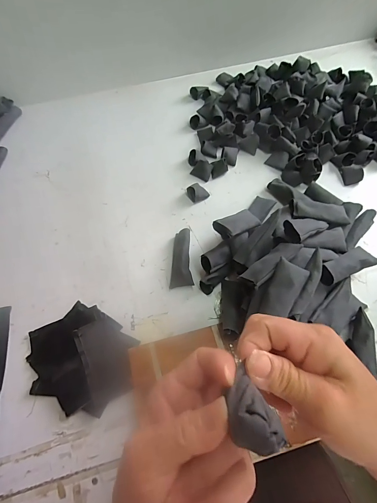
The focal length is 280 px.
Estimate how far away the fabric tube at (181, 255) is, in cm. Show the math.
Edges: (181, 229), (185, 286)
Real span ≈ 10.0 cm
Apparent span = √((185 − 181)² + (286 − 229)²) = 57 px
Depth = focal length × real span / apparent span = 280 × 10.0 / 57 = 49.1 cm
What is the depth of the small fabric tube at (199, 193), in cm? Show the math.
Edges: (190, 185), (203, 200)
Real span ≈ 4.1 cm
Apparent span = √((203 − 190)² + (200 − 185)²) = 20 px
Depth = focal length × real span / apparent span = 280 × 4.1 / 20 = 57.4 cm
